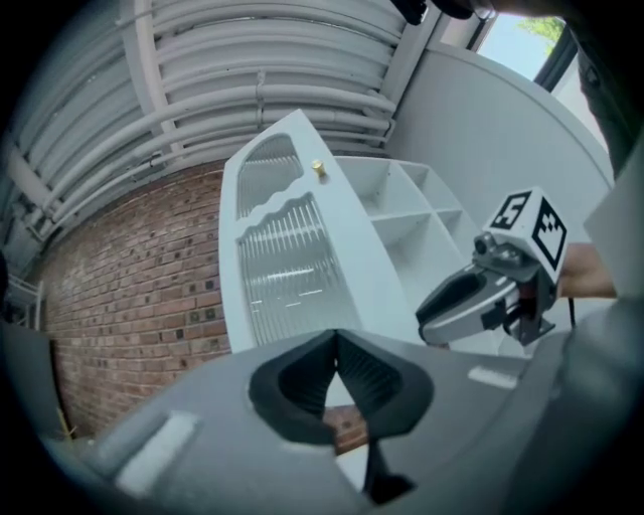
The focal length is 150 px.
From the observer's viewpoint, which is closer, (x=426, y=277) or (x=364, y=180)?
(x=426, y=277)

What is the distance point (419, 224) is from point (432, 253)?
0.424 ft

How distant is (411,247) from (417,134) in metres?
1.03

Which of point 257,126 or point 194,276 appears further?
point 257,126

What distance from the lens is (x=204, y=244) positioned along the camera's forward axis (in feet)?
1.95

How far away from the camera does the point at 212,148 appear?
0.76 meters

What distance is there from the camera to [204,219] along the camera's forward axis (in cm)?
64.4

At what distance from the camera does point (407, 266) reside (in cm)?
65.3

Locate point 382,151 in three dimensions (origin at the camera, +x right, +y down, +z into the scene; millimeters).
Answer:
(536, -1022, 1260)

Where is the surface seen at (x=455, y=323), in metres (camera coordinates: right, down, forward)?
(0.118, 0.063, 0.109)

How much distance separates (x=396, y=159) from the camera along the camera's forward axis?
1191mm

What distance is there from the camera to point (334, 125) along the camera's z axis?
0.91 metres

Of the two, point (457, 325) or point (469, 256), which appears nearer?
point (457, 325)

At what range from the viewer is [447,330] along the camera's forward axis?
0.11m

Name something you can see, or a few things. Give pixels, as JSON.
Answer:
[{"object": "door", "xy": [293, 263]}]

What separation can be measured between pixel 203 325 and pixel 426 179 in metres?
1.29

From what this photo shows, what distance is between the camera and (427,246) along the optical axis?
55.4 centimetres

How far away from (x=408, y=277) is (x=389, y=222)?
0.993ft
